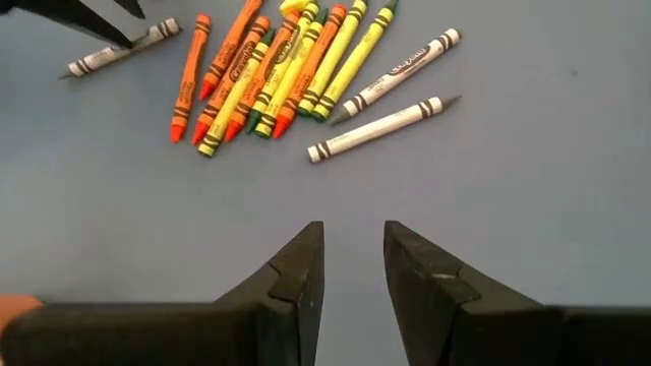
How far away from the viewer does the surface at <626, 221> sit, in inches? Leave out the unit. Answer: 6.2
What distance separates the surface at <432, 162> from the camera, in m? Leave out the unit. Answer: 0.180
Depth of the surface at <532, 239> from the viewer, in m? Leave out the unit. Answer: 0.163
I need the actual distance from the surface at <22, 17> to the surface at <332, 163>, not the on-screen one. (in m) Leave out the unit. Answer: 0.266
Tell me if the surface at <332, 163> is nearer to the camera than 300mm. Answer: yes
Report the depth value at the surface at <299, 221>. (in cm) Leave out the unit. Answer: 18.3
